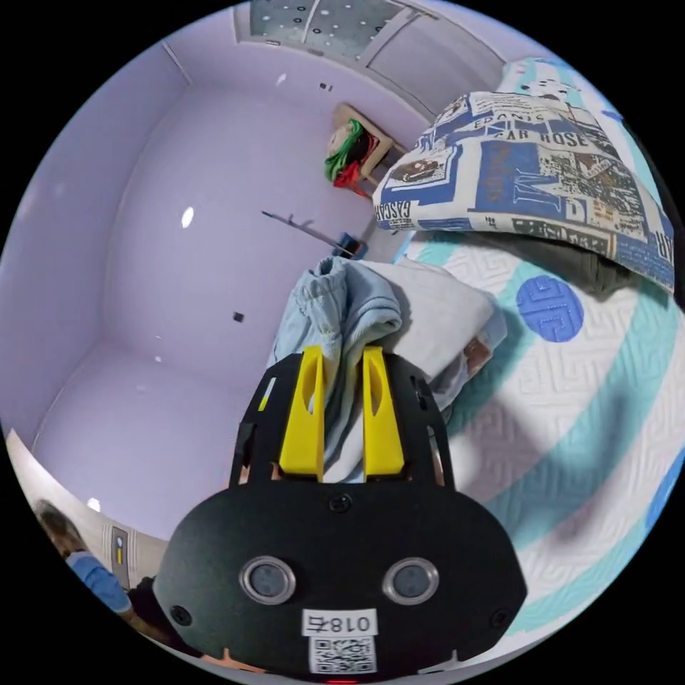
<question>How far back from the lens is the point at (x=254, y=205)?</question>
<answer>about 141.9 centimeters</answer>
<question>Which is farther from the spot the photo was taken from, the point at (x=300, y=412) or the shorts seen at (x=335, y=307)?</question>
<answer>the shorts seen at (x=335, y=307)</answer>
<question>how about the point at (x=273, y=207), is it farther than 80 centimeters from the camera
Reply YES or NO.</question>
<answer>YES</answer>
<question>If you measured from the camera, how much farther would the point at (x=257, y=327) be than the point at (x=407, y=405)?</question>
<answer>about 210.8 centimeters</answer>
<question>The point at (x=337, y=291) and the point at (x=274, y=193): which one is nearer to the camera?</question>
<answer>the point at (x=337, y=291)</answer>
